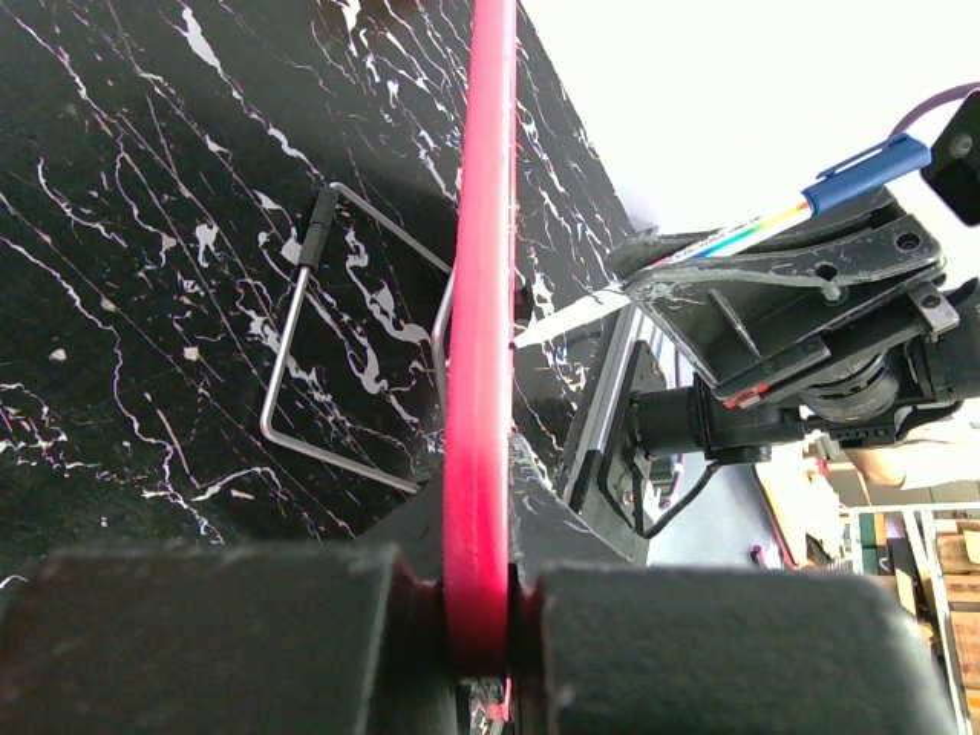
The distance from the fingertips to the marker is 18.4 cm.
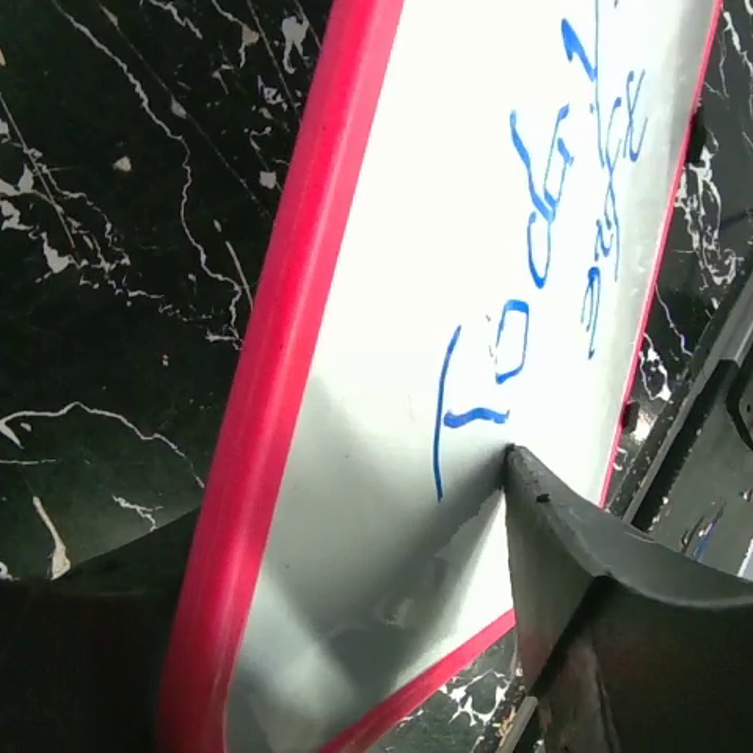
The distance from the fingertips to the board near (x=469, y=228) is 6.4 cm.
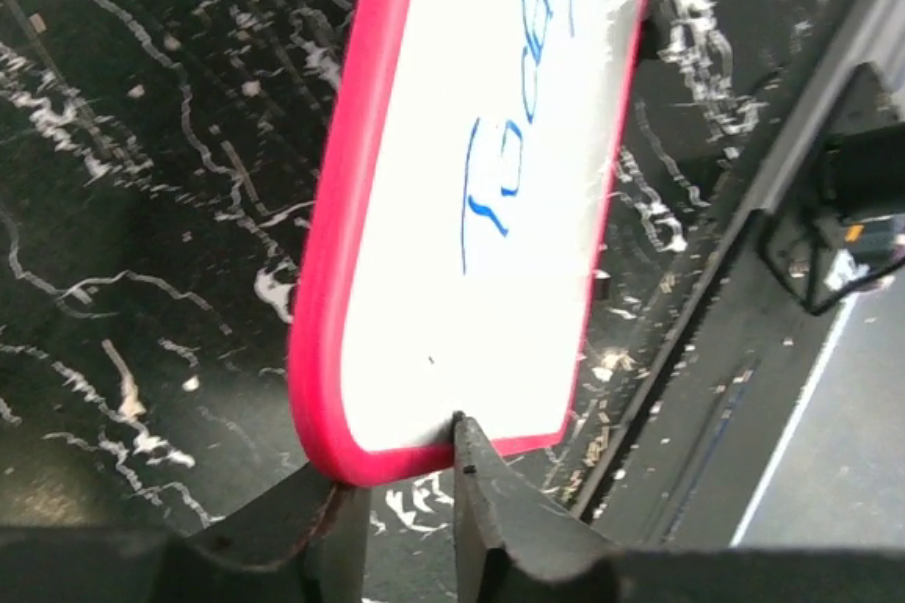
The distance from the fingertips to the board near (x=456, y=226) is 5.3 cm.
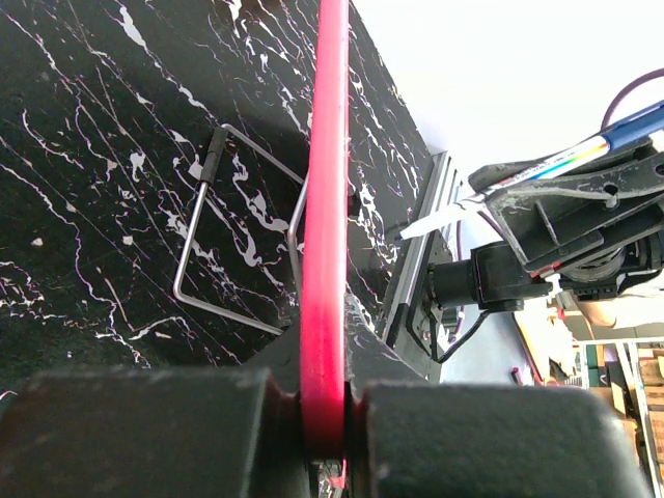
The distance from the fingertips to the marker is 20.2 cm.
